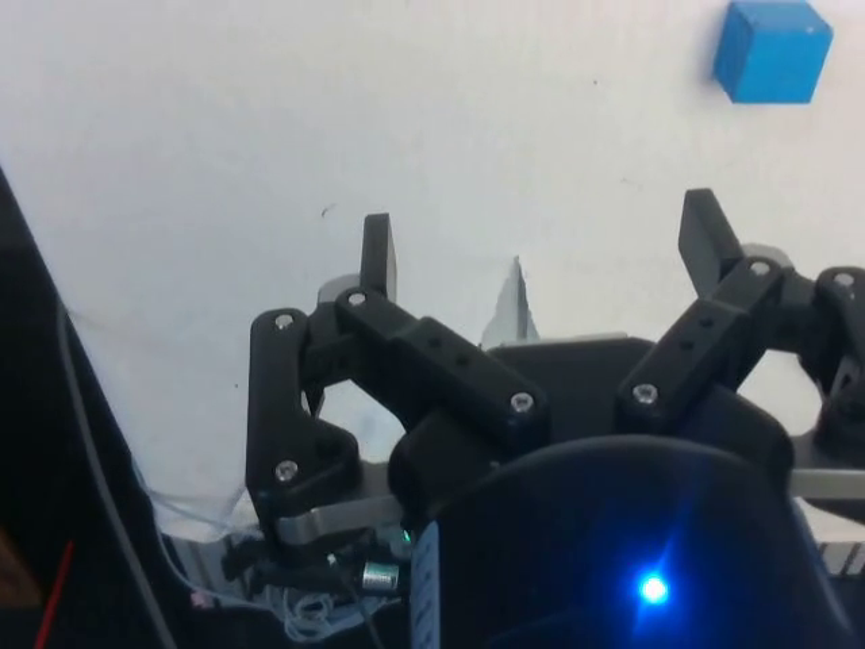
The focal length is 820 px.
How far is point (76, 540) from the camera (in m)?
1.14
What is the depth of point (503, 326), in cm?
71.1
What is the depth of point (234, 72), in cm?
55.5
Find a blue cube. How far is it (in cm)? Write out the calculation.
Pixel: (773, 50)
Edges: (714, 52), (829, 52)
Span in the image = 829 - 714 = 115 px
True span ~ 7.3 cm
Distance = focal length * true span / span in the image = 820 * 7.3 / 115 = 52.1 cm
